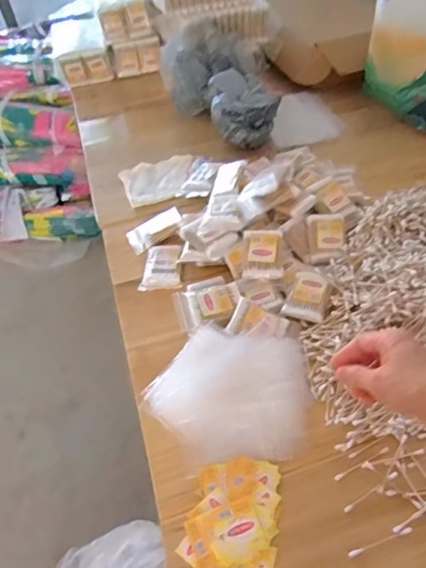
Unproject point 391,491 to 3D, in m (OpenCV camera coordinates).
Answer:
(0.185, 0.215, 0.460)

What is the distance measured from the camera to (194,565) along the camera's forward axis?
0.45 metres

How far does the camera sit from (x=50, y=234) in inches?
62.15

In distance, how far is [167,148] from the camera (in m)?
1.25

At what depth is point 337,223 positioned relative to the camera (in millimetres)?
676

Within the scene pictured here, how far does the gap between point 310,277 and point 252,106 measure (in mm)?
366

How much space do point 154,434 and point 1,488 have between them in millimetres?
715

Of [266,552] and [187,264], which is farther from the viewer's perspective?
[187,264]

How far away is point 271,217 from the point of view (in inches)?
28.94

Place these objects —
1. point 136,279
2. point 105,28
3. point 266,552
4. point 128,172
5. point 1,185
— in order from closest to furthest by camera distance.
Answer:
point 266,552
point 136,279
point 128,172
point 105,28
point 1,185

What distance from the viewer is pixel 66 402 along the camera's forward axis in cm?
115.8

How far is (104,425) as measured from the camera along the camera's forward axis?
112.9cm

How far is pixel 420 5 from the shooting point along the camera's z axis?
2.432 feet

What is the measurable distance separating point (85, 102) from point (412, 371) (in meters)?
1.03

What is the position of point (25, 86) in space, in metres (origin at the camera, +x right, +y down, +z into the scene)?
(-0.559, -0.586, 1.547)

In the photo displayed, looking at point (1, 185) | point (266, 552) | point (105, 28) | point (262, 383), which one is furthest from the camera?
point (1, 185)

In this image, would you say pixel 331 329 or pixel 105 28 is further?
pixel 105 28

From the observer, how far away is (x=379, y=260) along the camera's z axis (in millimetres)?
598

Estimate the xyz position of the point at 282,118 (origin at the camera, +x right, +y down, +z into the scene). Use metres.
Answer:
(0.139, -0.322, 0.965)

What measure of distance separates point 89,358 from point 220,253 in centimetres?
68.3

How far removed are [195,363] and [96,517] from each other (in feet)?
1.91

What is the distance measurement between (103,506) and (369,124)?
0.90m

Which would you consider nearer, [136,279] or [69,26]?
[136,279]
